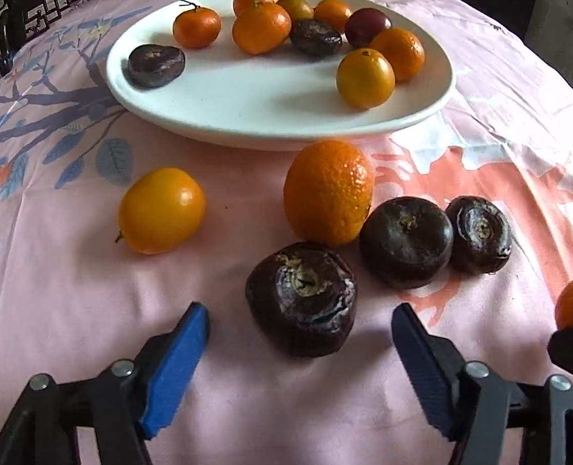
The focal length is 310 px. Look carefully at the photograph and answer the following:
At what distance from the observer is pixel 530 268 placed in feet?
0.444

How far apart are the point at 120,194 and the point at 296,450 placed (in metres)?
0.148

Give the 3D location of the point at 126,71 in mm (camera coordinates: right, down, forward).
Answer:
(-110, -108, 172)

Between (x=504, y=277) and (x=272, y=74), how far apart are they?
19.5cm

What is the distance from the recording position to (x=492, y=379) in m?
0.064

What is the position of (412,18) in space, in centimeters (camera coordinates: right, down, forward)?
(15.1, -26.1, 29.3)

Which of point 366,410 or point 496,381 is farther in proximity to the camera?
point 366,410

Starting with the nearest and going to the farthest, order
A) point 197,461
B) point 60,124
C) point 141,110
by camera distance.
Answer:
point 197,461 < point 141,110 < point 60,124

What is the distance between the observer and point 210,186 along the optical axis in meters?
0.155

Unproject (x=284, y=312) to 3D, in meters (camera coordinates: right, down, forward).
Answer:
(-0.001, 0.027, 0.103)

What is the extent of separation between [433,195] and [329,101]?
0.088 m

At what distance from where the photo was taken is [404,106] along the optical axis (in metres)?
0.180

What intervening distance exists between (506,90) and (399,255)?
0.814ft

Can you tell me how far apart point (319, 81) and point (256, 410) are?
200 mm

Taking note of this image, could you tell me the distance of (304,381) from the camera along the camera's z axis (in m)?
0.110

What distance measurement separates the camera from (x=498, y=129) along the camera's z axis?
19.3cm

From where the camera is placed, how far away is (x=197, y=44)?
0.703 feet

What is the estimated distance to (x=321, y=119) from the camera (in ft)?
0.581

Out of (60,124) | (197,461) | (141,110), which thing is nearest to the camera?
(197,461)

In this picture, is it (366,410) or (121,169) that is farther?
(121,169)

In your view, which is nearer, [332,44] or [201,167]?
[201,167]

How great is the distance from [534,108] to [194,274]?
326 mm

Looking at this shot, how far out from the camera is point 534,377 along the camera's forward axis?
105mm
